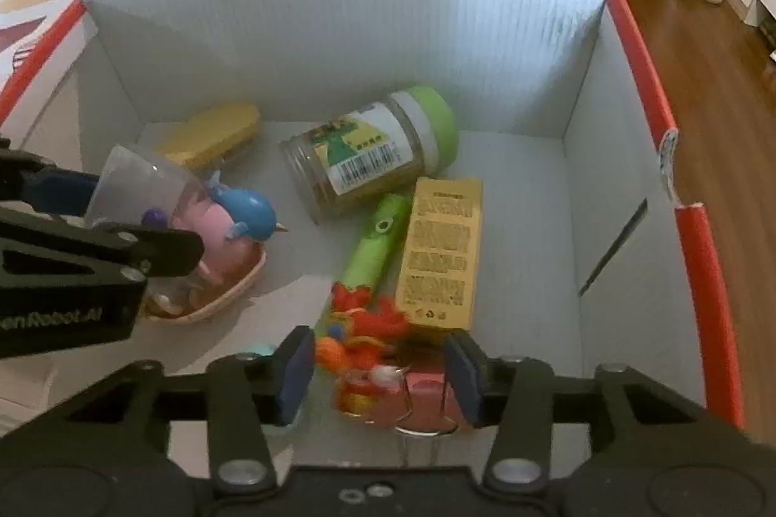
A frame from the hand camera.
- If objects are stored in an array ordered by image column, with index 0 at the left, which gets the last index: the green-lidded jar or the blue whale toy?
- The green-lidded jar
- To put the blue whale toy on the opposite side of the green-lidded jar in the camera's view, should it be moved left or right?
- Right
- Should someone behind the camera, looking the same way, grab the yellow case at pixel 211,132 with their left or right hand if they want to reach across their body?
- Right
